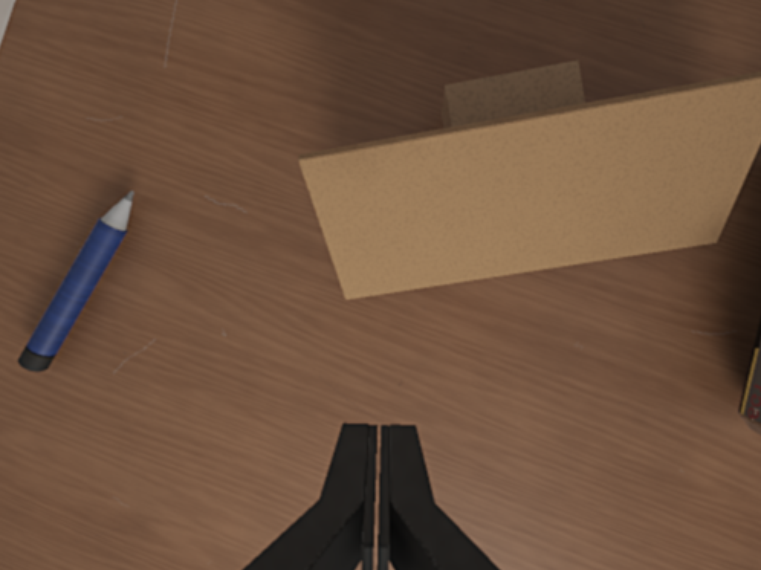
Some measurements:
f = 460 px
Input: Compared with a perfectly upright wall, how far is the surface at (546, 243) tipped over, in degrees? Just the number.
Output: 45
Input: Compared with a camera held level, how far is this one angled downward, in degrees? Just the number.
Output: 85
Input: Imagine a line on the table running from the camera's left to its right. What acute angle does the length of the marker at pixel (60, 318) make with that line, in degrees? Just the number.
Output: 59
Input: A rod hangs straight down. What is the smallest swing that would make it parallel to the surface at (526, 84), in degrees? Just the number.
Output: 90
